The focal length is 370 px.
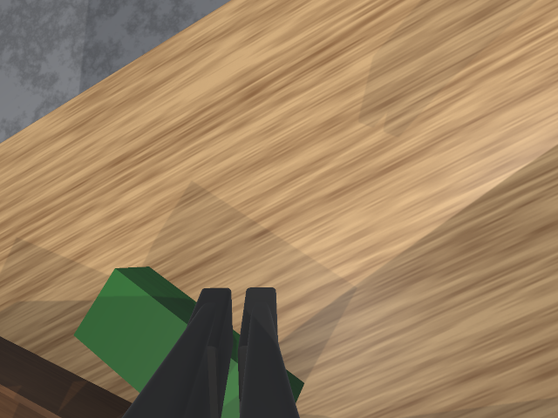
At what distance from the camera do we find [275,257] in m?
0.176

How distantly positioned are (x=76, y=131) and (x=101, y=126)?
0.053 feet

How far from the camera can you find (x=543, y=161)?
15.6 cm

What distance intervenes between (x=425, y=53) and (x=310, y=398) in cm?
16.6

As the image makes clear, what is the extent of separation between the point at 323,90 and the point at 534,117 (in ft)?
0.302

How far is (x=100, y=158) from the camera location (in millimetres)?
203

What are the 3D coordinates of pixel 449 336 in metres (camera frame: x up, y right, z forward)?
(-0.054, 0.072, 0.155)

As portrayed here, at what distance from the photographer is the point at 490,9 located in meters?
0.169

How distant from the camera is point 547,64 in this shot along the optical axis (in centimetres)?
16.1

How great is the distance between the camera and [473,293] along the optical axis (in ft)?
0.510

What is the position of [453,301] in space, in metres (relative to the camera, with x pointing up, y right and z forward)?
(-0.039, 0.074, 0.157)

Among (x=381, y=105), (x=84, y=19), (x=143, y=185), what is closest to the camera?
(x=381, y=105)

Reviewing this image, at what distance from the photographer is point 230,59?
19.4 cm

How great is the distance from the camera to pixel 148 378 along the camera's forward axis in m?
0.153

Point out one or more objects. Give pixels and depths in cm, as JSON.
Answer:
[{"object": "block", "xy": [148, 330], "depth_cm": 15.6}]

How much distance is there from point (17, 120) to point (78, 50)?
281mm

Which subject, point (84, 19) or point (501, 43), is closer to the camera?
point (501, 43)
